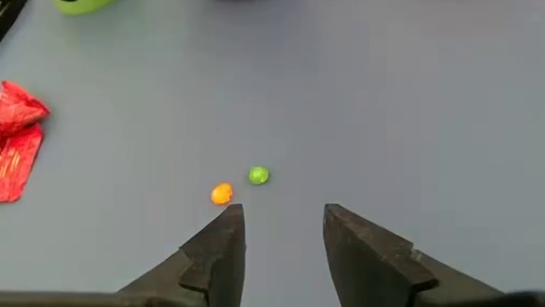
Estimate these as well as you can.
- d(the point at (45, 217), the point at (297, 287)) (centimeters): 22
- farthest of the point at (45, 217) and the point at (60, 137): point at (60, 137)
- additional distance the point at (325, 43) beyond the point at (48, 205) (centimeters): 6
- relative depth the point at (168, 33) wrt the point at (297, 287) (centimeters): 19
- the point at (322, 13) depth (from camera) (centimeters): 37
- distance the point at (325, 43) to the point at (60, 137) (centimeters): 27
- line length the point at (168, 33) to the point at (48, 205) (centimeters): 23
